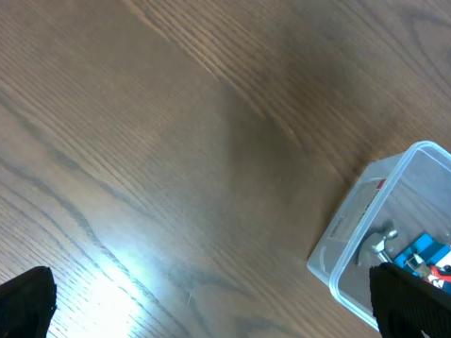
the container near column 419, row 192 offset left or right of the fingertips (inches; positive means left): -10.2
fingertip plane to the container (inches): 11.0
